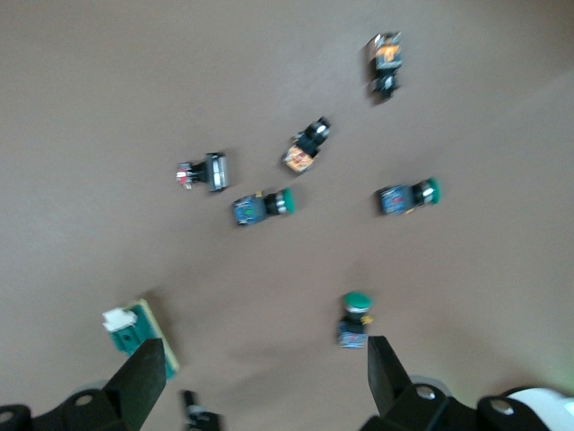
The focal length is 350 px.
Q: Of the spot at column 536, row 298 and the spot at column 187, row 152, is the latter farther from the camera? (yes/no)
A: no
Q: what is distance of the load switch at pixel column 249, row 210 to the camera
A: 45.8 cm
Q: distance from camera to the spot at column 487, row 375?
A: 56.7 cm
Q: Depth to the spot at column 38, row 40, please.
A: 43.0 cm
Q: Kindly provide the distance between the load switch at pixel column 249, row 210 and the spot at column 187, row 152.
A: 11.6 cm
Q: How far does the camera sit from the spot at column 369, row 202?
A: 49.7 cm
